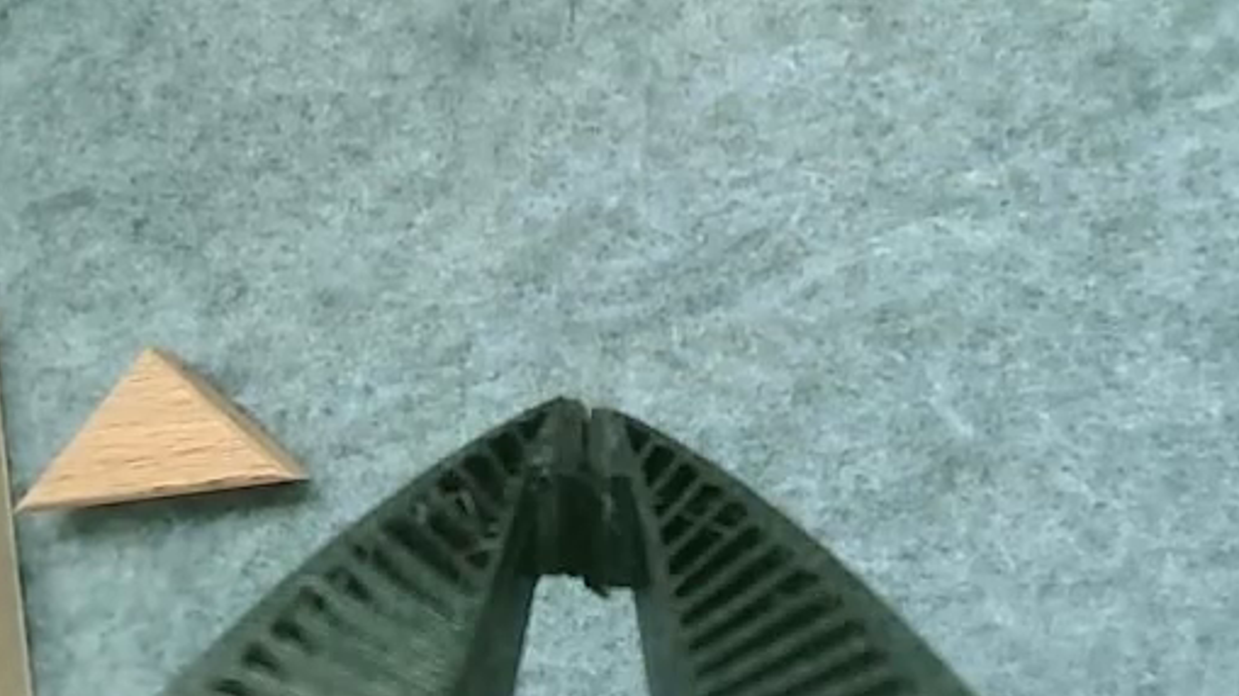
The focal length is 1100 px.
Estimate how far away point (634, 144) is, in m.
0.191
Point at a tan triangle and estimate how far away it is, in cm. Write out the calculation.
Location: (161, 436)
Opposite edges: (144, 351), (162, 494)
Size in pixels = √((162 - 144)² + (494 - 351)²) = 144 px
True size ≈ 2.4 cm
Distance from the camera = focal length × true size / size in pixels = 1100 × 2.4 / 144 = 18.3 cm
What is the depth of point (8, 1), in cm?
21.6
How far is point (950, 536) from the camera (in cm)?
16.9
